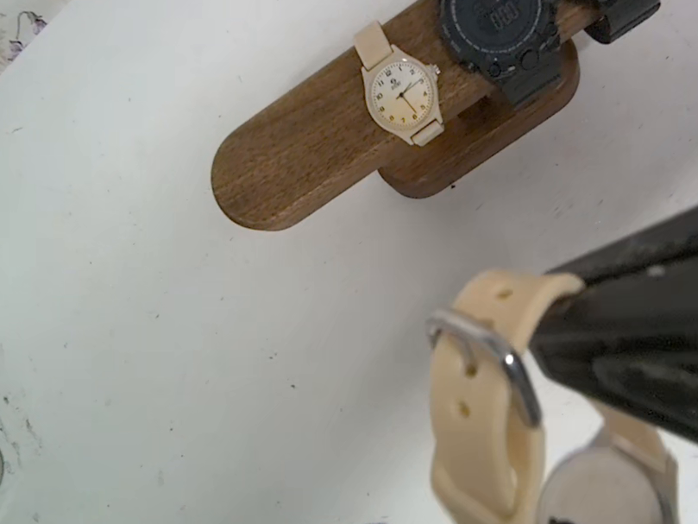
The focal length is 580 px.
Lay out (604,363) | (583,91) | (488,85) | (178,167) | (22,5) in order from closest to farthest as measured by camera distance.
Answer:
(604,363) → (488,85) → (583,91) → (178,167) → (22,5)

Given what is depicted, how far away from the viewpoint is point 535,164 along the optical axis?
1.008 feet

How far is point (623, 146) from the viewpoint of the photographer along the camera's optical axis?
28.7 cm

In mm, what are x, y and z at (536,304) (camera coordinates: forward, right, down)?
(82, 28, 6)

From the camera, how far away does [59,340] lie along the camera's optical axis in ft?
1.437

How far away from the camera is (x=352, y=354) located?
0.337 meters

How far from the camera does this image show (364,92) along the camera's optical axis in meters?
0.254

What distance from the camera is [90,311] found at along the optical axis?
0.431m

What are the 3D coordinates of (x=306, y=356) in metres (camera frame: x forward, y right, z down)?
(0.350, -0.020, 0.050)

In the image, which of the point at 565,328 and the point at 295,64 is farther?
the point at 295,64

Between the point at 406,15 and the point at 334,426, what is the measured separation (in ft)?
0.674

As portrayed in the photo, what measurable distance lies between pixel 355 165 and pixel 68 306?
261mm

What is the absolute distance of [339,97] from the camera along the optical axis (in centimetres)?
27.0

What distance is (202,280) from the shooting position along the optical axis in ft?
1.296

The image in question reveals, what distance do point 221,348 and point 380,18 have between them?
0.717ft

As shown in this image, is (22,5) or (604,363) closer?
(604,363)

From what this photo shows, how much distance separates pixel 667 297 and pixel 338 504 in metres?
0.282

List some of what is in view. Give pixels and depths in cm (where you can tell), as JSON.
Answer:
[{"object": "stand", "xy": [295, 164], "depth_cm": 27.6}, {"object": "cream-strapped watch", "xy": [479, 432]}]
